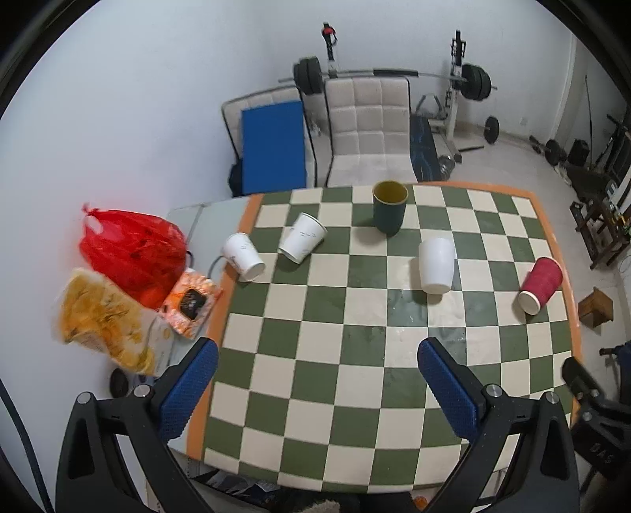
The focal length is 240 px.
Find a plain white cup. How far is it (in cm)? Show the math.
Location: (307, 232)
Edge pixels: (289, 259), (316, 219)
Size in pixels = sqrt((316 - 289)^2 + (259 - 219)^2) = 48 px
Physical size ≈ 9.8 cm
Depth = focal length * physical size / size in pixels = 240 * 9.8 / 48 = 49.0 cm
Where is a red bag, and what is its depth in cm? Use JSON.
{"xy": [139, 251], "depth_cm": 44.1}
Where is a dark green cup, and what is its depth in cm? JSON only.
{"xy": [389, 195], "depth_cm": 46.7}
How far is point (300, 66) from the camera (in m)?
1.261
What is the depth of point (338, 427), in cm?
34.8
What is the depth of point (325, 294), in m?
0.476
